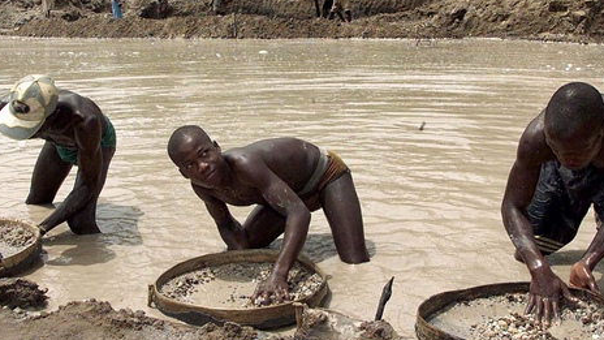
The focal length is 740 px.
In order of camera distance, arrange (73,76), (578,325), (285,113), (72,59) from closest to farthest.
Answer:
1. (578,325)
2. (285,113)
3. (73,76)
4. (72,59)

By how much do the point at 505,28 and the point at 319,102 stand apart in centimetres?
1016

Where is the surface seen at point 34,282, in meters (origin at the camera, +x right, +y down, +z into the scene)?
(-1.32, 0.55, 3.59)

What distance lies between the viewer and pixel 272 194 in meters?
3.48

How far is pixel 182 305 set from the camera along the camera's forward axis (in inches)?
117

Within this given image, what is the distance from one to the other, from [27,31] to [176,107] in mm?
17805

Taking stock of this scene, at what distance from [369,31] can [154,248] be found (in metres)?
15.1

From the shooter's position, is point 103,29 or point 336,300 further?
point 103,29

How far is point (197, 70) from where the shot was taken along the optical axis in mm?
12128

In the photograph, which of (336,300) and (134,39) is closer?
(336,300)

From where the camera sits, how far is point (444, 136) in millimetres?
6636

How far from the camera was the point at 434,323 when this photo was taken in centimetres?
295

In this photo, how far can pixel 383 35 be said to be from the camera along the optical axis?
18.3 metres

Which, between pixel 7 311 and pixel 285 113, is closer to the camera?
pixel 7 311

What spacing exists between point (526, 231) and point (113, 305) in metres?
1.85

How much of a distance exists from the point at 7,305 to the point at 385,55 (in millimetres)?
11562

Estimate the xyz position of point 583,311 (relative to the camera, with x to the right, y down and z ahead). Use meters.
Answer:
(1.10, 0.55, 2.92)

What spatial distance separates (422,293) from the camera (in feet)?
11.3

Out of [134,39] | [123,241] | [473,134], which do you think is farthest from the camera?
[134,39]

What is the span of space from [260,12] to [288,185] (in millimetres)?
19826

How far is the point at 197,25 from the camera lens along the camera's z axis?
814 inches

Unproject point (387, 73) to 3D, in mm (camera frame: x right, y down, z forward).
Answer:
(1280, -1448, 11149)

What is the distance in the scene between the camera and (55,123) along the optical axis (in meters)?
4.11
